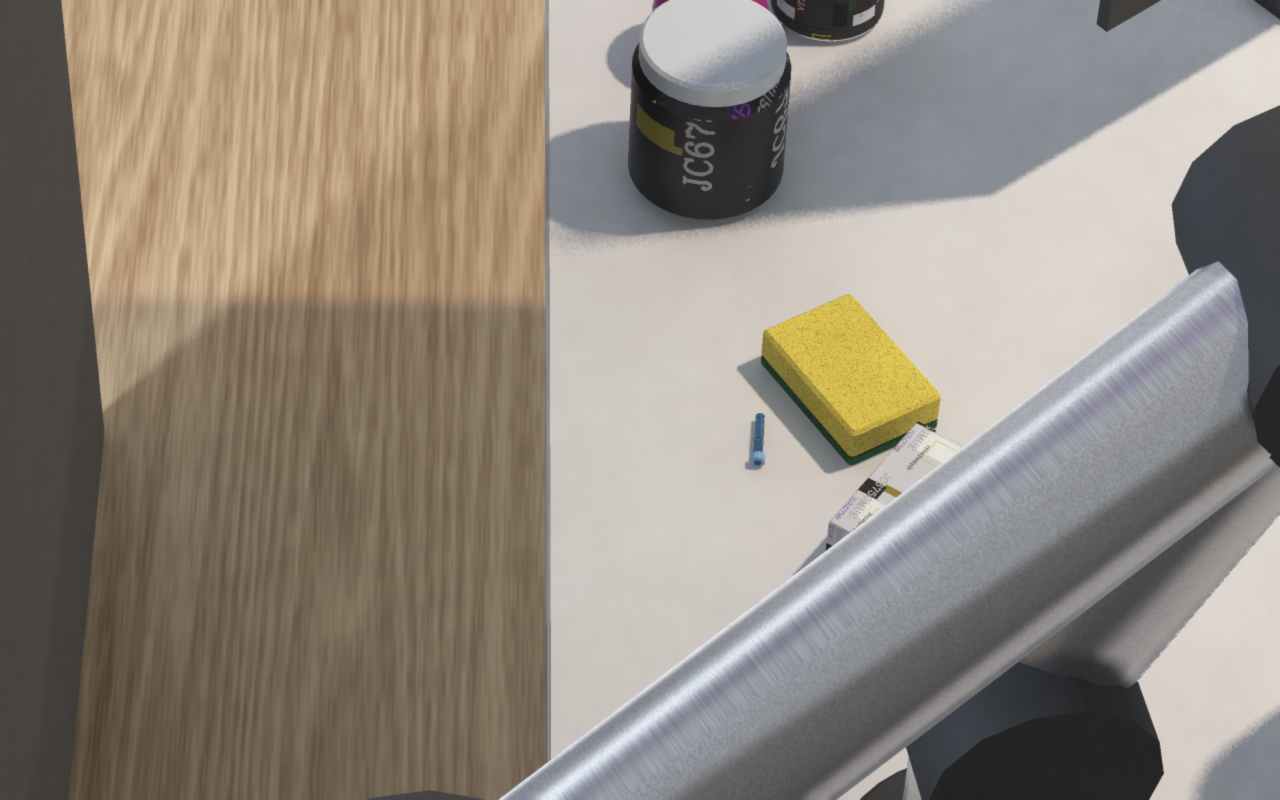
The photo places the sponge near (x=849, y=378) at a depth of 2.1 m.
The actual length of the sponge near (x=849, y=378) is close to 0.1 m.
